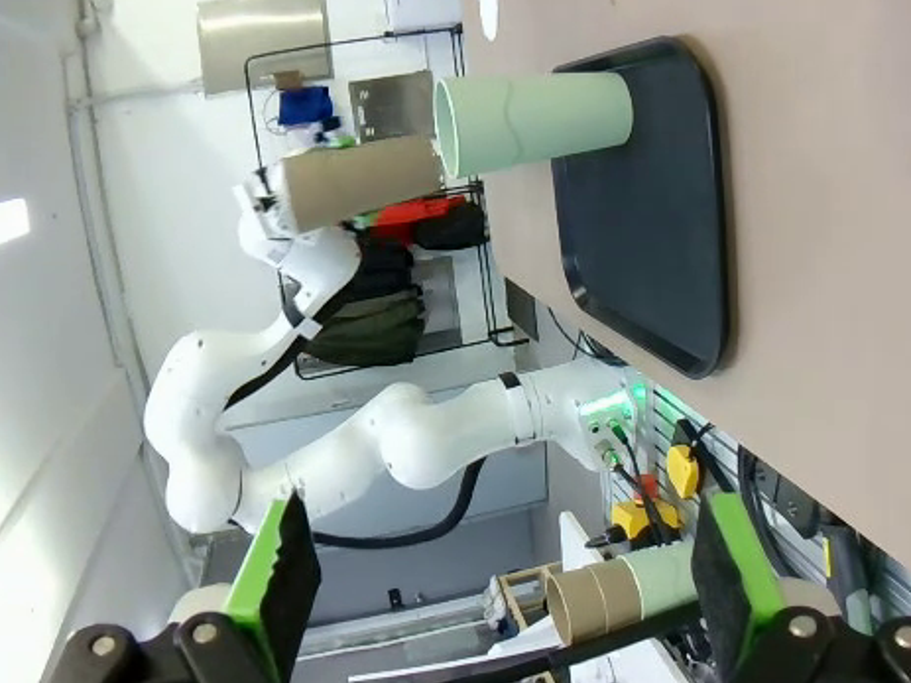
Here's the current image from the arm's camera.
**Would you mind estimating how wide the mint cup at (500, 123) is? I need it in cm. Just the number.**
6.9

